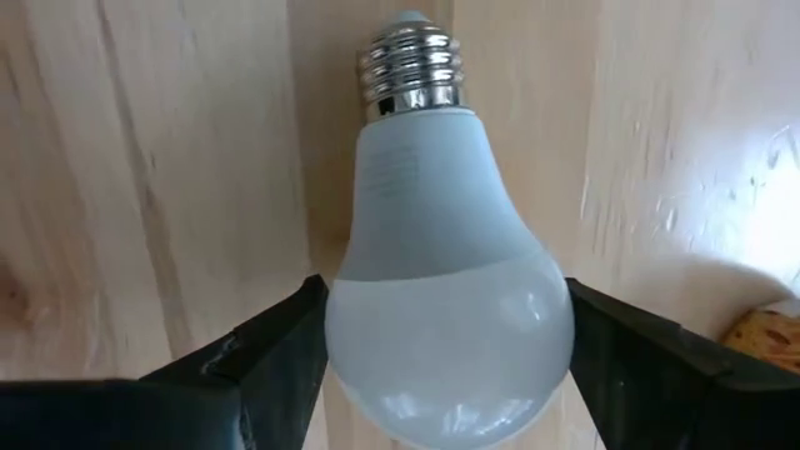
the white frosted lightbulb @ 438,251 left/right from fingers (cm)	0.5 left
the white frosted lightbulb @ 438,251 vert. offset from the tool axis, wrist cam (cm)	2.3 up
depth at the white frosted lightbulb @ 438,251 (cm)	7.9
